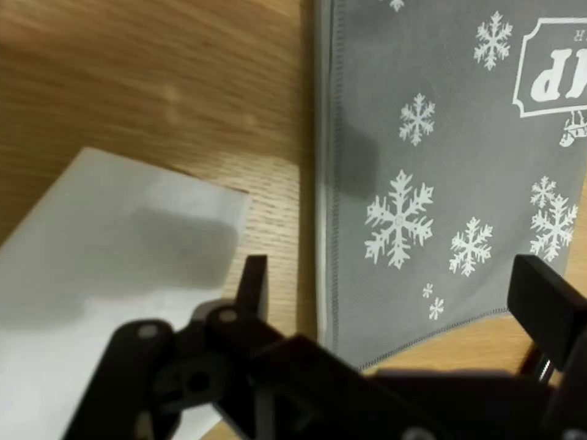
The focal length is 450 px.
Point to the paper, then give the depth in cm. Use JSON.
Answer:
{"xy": [73, 287], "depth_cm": 14.4}

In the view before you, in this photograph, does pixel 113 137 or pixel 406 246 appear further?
pixel 406 246

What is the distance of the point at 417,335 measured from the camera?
0.754 feet

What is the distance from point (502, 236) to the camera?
0.233m

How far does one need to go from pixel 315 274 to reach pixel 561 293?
0.095m

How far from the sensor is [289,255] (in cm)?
18.4

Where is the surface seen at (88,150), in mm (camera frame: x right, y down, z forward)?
(-59, -20, 131)

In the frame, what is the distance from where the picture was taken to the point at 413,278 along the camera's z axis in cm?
21.4

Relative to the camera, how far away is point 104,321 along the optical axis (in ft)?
0.504

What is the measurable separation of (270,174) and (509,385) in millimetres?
103

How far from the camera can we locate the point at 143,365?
0.315ft

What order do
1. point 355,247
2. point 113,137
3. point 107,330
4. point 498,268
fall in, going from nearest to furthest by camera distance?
point 113,137
point 107,330
point 355,247
point 498,268

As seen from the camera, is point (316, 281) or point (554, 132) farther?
point (554, 132)

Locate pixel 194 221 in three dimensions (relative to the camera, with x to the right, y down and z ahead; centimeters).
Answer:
(-3.4, 0.1, 15.6)

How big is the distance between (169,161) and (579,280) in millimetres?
312

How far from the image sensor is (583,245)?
0.998ft

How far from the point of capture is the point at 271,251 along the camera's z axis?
0.179m
